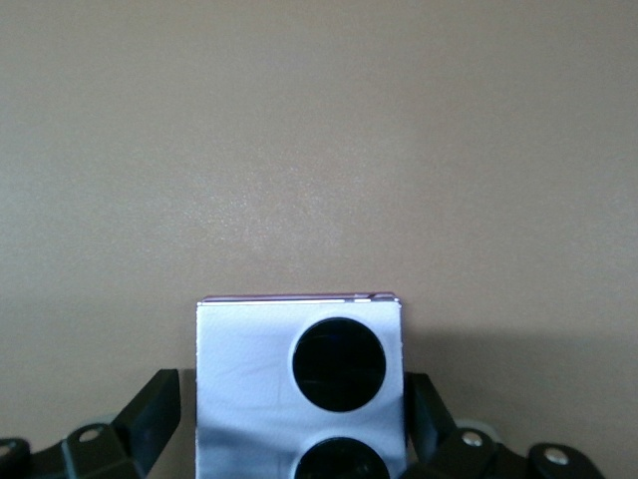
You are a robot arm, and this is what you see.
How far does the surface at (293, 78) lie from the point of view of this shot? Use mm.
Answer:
Roughly 167mm from the viewpoint.
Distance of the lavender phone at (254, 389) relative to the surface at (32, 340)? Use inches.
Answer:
roughly 4.0in
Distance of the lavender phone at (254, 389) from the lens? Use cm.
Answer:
The depth is 13.5cm.
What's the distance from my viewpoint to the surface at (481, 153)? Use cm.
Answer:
Looks like 15.7cm.
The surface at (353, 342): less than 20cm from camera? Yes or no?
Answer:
yes
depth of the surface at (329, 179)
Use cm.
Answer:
Around 16.0cm.
